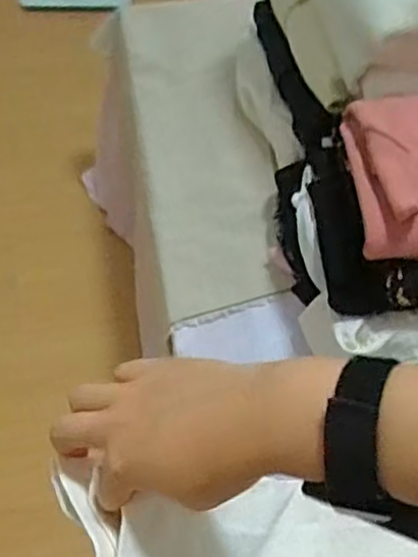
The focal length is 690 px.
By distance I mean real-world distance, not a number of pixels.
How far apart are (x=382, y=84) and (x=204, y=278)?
266mm

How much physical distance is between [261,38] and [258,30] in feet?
0.063

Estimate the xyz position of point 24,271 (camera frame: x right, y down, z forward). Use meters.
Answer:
(-0.340, -0.006, 1.331)

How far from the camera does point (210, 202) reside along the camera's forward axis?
83.4cm

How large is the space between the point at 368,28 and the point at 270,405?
434mm

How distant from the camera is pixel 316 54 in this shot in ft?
2.416

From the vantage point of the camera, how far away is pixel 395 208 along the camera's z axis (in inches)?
21.49

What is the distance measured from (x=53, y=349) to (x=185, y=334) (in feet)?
1.782

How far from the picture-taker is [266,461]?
0.315 meters

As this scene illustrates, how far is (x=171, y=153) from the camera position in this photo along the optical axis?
89.3cm

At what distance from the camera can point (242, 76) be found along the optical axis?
2.997 ft

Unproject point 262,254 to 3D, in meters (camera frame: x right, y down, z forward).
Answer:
(0.060, -0.023, 0.771)

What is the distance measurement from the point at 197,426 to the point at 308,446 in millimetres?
61

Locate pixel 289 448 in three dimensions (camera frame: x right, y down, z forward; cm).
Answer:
(3.7, 7.8, 30.6)

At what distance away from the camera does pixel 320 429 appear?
29.7 cm

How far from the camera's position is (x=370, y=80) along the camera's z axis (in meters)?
0.675

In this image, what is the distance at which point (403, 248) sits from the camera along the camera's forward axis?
55.6cm
